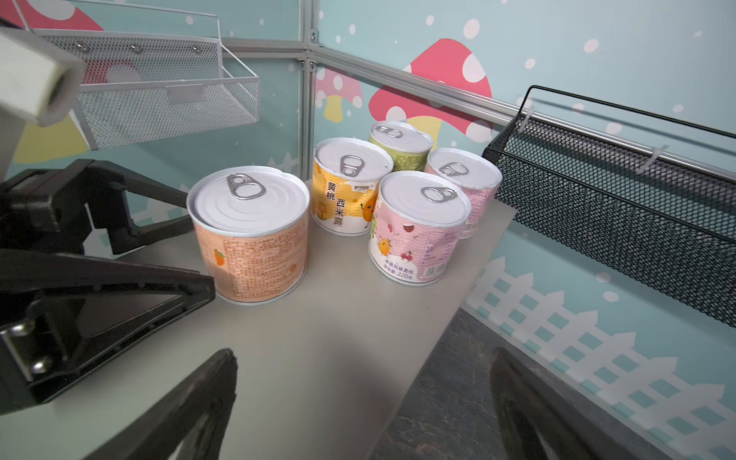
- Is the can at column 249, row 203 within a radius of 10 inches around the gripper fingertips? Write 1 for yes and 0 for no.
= 1
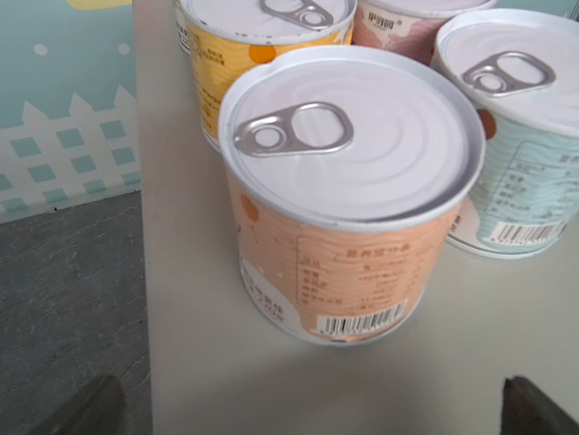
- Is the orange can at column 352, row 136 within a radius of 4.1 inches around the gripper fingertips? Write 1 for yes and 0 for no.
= 1
